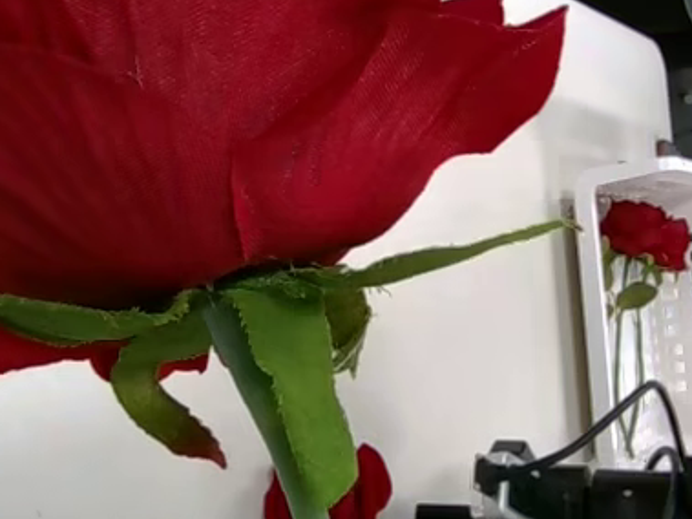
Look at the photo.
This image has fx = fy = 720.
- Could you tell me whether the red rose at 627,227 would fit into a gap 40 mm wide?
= no
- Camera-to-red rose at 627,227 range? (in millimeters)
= 826
